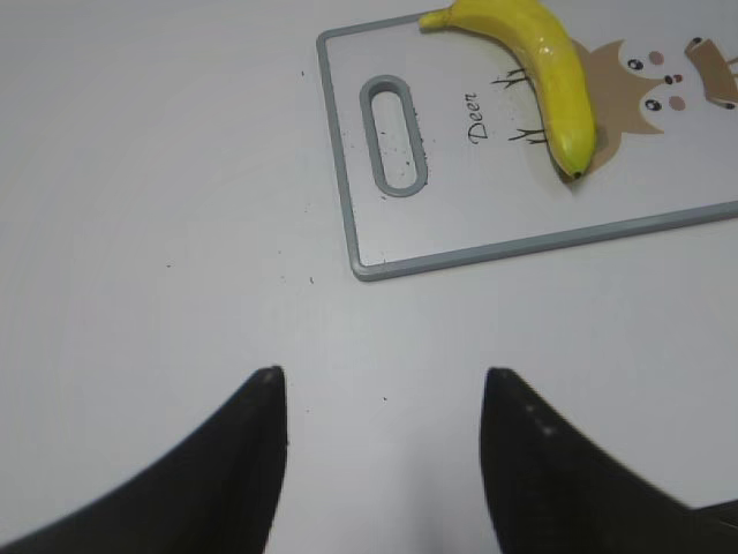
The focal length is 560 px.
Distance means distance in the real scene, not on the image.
(1) Please estimate how far the point at [249, 390] lies from the point at [368, 287].
Solution: It comes to 11.5 in.
(2) Report the depth value at the point at [249, 390].
Solution: 4.1 in or so.
(3) hey which is further back, the point at [363, 433] or the point at [281, 221]
Solution: The point at [281, 221] lies farther out.
